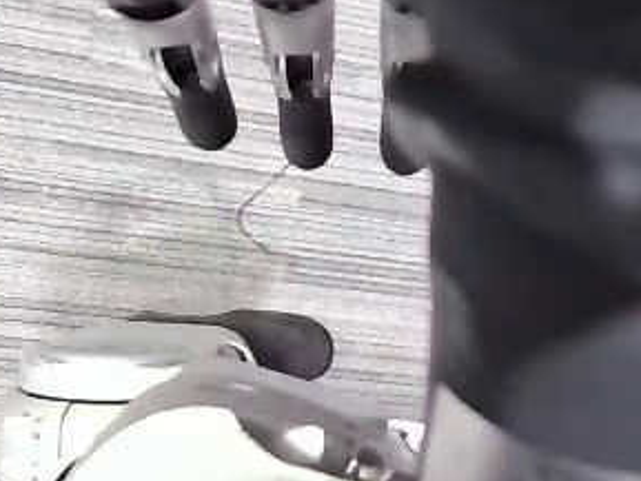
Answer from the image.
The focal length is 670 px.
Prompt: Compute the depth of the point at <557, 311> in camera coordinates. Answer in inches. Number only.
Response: 2.5

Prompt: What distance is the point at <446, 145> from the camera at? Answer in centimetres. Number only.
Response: 6.5

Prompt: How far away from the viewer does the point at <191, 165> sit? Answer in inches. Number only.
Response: 23.3

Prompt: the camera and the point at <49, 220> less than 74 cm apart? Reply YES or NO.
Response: YES

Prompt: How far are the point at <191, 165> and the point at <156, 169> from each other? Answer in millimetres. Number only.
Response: 29

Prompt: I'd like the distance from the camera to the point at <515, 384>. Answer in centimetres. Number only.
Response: 6.5

